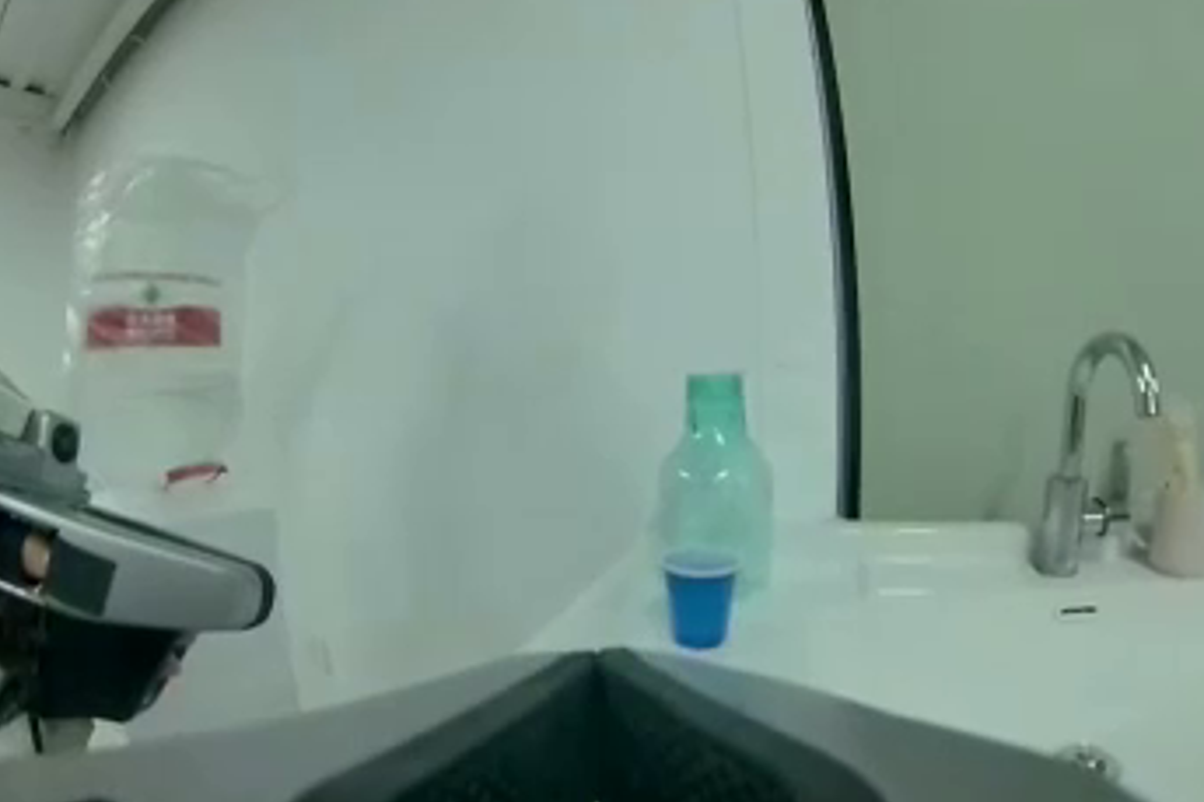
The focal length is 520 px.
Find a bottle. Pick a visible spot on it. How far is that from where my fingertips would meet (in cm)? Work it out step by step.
Where the fingertips would meet: at (555, 634), depth ~ 10.7 cm
Bottle: at (712, 499), depth ~ 54.6 cm
Ahead = object depth - fingertip depth = 54.6 - 10.7 = 43.9 cm
Right of the fingertips ~ 13.9 cm
Down from the fingertips ~ 6.7 cm
Distance = sqrt(ahead**2 + right**2 + down**2) = sqrt(43.9**2 + 13.9**2 + 6.7**2) = 46.5 cm
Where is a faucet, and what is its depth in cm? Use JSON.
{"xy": [1072, 509], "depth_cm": 44.6}
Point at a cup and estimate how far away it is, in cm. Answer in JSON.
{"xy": [698, 579], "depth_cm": 43.2}
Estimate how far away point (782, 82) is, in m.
0.635
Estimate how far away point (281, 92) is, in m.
1.172
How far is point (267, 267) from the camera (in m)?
1.163
